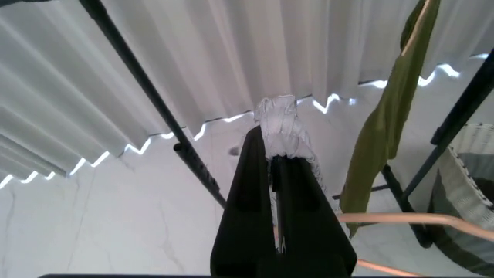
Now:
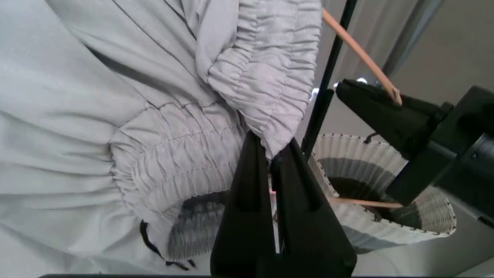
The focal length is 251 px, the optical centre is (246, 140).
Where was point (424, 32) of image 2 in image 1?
out of view
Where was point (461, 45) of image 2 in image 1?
out of view
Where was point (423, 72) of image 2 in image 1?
out of view
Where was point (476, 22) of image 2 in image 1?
out of view
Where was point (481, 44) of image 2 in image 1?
out of view
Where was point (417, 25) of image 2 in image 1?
out of view
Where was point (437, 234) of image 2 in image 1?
out of view
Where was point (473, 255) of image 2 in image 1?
out of view
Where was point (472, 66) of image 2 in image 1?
out of view
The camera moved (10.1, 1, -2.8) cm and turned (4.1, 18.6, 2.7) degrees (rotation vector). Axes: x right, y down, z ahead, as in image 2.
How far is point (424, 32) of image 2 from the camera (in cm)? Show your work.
In image 1: out of view, so can't triangulate
Estimated depth ≈ 136.3 cm
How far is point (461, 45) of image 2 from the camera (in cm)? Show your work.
In image 1: out of view, so can't triangulate
Estimated depth ≈ 121.7 cm
